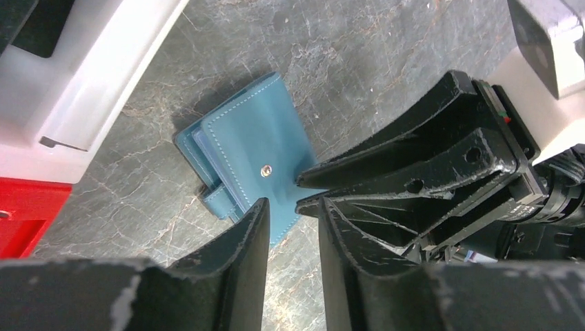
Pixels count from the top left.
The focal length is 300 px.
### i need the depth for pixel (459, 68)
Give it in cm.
~37.9 centimetres.

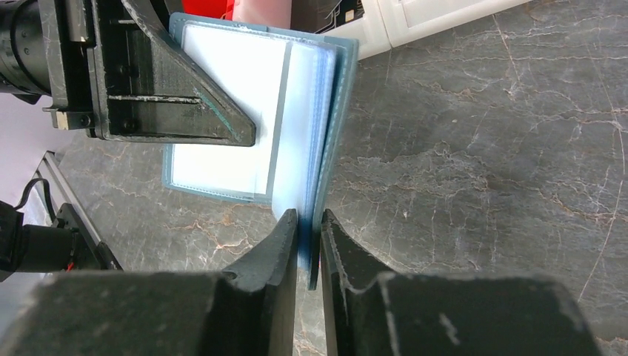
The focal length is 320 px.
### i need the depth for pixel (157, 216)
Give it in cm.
~39.0 centimetres.

